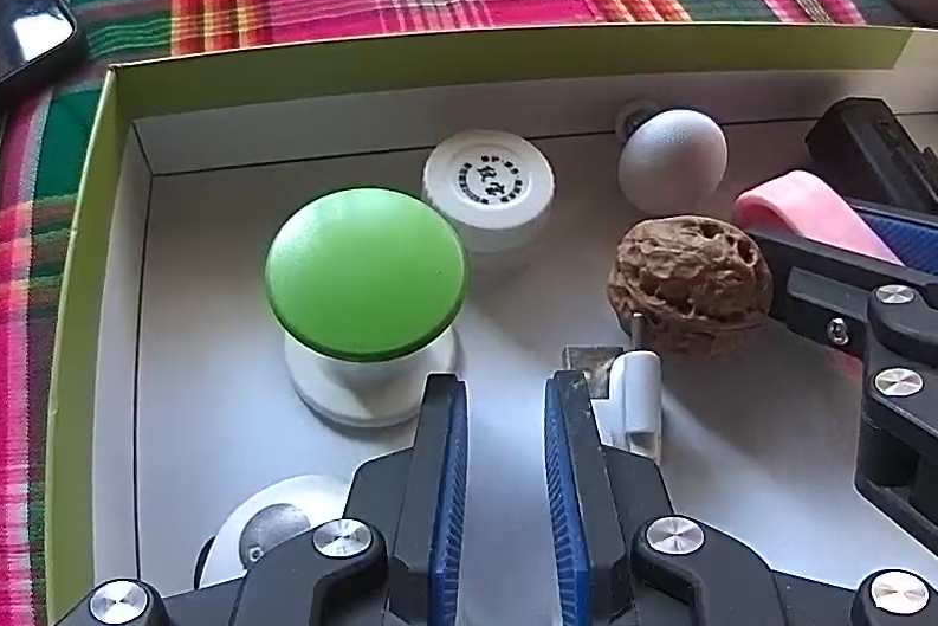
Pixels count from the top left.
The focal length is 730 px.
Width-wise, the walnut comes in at 3.2 cm.
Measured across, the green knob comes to 3.3 cm.
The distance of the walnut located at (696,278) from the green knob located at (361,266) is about 6.0 cm.
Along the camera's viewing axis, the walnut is 13.0 cm out.
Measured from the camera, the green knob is 11.6 cm away.
